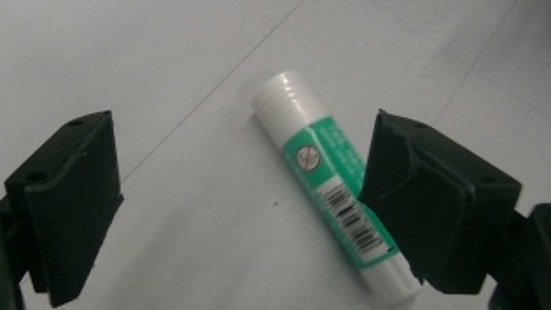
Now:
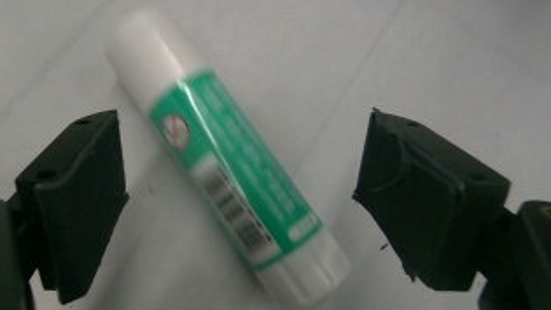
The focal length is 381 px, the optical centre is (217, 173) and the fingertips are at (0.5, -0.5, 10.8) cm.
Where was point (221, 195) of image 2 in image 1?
[343, 208]
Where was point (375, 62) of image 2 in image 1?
[446, 121]
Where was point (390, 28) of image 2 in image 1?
[458, 96]
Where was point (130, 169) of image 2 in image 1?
[257, 186]
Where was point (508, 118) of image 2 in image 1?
out of view
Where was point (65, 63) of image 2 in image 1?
[212, 107]
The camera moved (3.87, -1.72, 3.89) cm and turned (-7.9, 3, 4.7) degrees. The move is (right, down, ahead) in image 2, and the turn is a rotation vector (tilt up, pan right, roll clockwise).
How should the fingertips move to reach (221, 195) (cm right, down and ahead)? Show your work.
Same point in image 1: (343, 208)
Lens distortion: small
Corrected for the turn = (343, 208) rotated by (7.9, -3, -4.7) degrees = (321, 146)
Shift in x = 321 - 221 = 100 px
Pixels from centre = 321 - 217 = 104 px
Depth = (focal length * move right - pixels from centre * move ahead) / shift = (381 * 3.87 - 104 * 3.89) / 100 = (1474.47 - 404.56) / 100 = 1069.91 / 100 = 10.7 cm
Right of the camera = (x - centre x) * depth / focal length = (221 - 217) * 10.7 / 381 = 0.1 cm
Down from the camera = (y - centre y) * depth / focal length = (195 - 173) * 10.7 / 381 = 0.6 cm
Offset = (right, down, depth) - fingertips = (0.1, 0.6, 10.7) - (0.5, -0.5, 10.8) = (-0.4, 1.1, -0.1) cm
Is that point where the fingertips would close? yes
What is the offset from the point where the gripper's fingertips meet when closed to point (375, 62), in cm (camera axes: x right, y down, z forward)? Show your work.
Same point in image 1: (446, 121)
Lens distortion: small
Corrected for the turn = (446, 121) rotated by (7.9, -3, -4.7) degrees = (419, 50)
Shift in x = 419 - 375 = 44 px
Pixels from centre = 419 - 217 = 202 px
Depth = (focal length * move right - pixels from centre * move ahead) / shift = (381 * 3.87 - 202 * 3.89) / 44 = (1474.47 - 785.78) / 44 = 688.69 / 44 = 15.7 cm
Right of the camera = (x - centre x) * depth / focal length = (375 - 217) * 15.7 / 381 = 6.5 cm
Down from the camera = (y - centre y) * depth / focal length = (62 - 173) * 15.7 / 381 = -4.6 cm
Offset = (right, down, depth) - fingertips = (6.5, -4.6, 15.7) - (0.5, -0.5, 10.8) = (6.0, -4.1, 4.9) cm
Is that point where the fingertips would close? no
